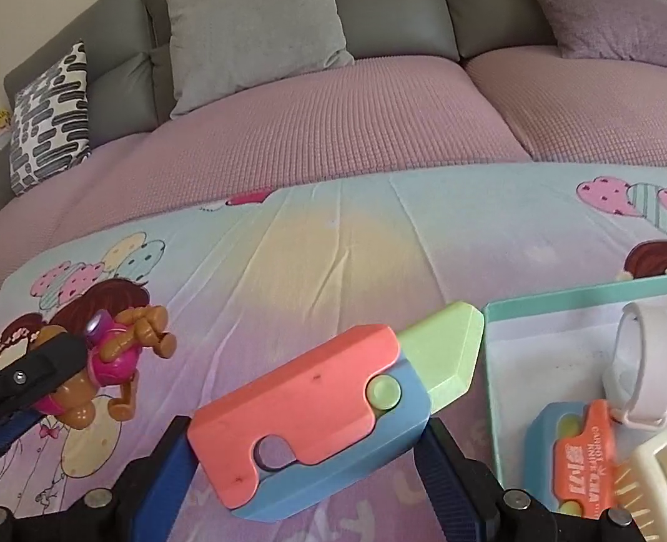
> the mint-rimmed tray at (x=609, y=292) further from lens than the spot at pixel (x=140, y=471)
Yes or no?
Yes
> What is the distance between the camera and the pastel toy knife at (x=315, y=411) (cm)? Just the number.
10.2
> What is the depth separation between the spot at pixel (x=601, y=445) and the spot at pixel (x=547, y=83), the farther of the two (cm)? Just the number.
34.6
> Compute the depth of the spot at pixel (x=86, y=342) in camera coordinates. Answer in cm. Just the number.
14.1
